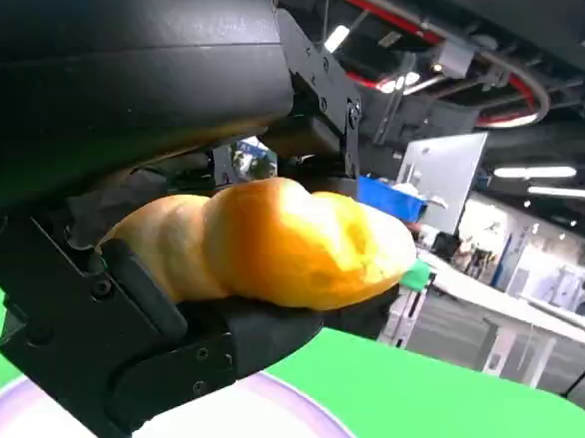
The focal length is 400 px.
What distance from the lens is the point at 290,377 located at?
345 mm

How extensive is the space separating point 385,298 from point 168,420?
2.686ft

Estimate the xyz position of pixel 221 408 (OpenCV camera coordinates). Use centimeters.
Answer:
(-4.6, 12.3, 25.1)

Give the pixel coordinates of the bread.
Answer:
[277, 242]

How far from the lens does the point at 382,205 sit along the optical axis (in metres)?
1.10

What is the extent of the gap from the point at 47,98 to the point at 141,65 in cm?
1.5

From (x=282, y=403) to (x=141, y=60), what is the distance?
0.25 metres

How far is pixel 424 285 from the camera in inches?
41.52

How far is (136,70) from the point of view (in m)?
0.06

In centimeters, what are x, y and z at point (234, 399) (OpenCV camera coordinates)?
(-3.9, 12.2, 26.2)

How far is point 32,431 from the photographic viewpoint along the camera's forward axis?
186 millimetres

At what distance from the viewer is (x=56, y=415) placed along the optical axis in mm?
200

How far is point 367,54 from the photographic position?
553.6cm

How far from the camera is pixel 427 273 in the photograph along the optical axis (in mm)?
1017

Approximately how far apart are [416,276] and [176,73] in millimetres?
1021
